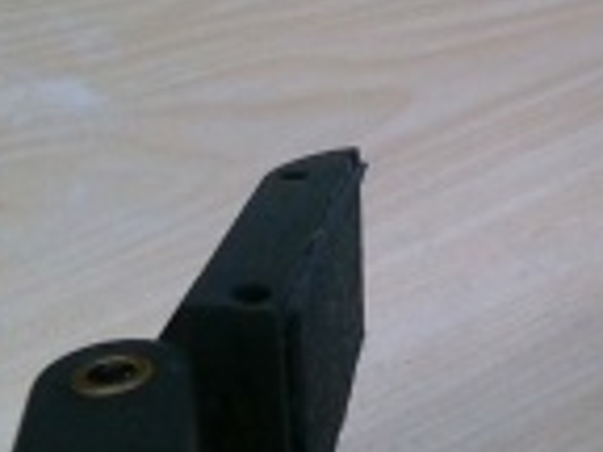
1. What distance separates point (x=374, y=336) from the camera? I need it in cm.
21.5 cm.
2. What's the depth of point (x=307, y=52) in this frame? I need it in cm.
27.5 cm.
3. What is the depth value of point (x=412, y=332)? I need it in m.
0.216 m.
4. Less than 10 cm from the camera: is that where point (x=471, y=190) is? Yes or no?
No.
